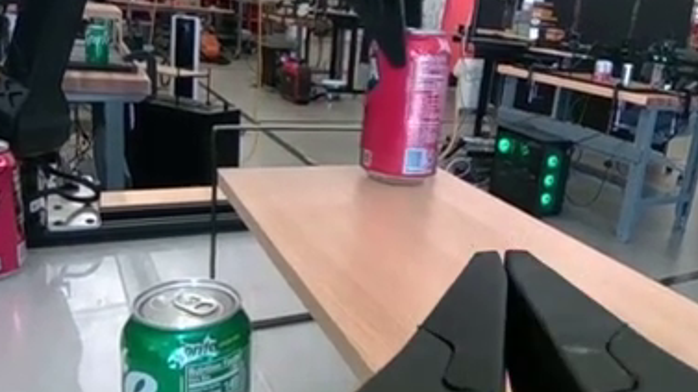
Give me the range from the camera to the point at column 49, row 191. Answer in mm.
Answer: About 719 millimetres
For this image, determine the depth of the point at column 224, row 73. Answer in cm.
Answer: About 516.8 centimetres
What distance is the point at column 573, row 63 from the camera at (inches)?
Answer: About 156.2 inches
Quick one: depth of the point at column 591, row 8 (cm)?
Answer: About 398.1 centimetres
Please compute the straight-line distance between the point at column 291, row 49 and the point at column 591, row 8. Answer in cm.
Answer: About 244.5 centimetres
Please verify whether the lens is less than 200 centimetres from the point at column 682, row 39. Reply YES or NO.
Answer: NO
